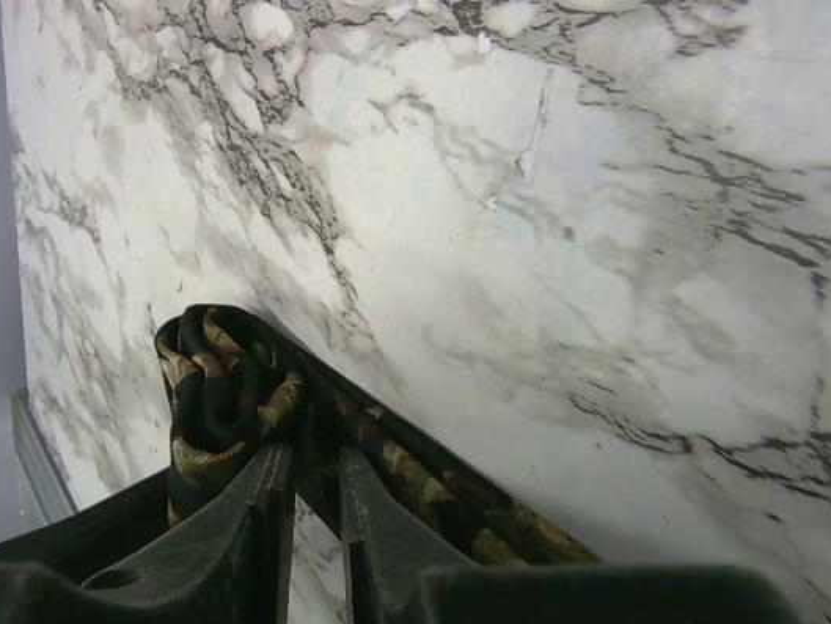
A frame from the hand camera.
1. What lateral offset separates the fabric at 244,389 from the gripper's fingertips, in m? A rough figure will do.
left by 0.02 m
